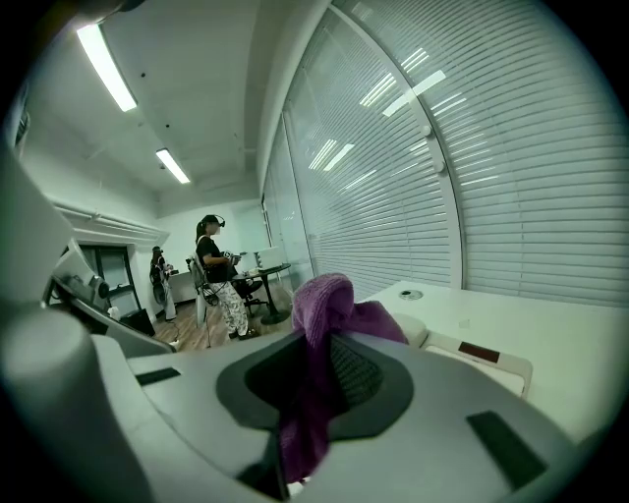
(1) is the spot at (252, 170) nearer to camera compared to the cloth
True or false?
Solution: false
